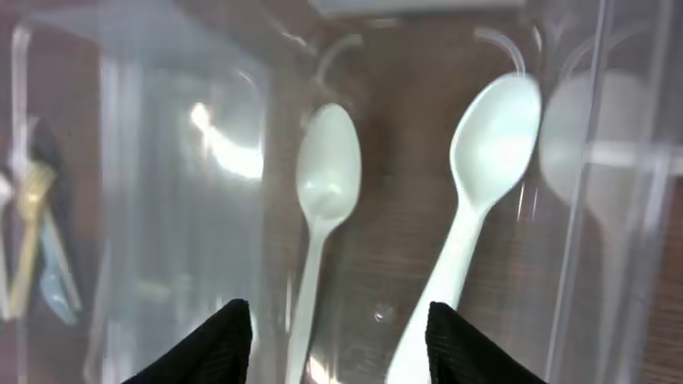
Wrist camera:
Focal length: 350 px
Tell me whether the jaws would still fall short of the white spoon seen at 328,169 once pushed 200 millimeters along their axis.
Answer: Nope
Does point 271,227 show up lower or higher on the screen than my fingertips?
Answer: Higher
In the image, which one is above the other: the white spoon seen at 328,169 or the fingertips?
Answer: The white spoon seen at 328,169
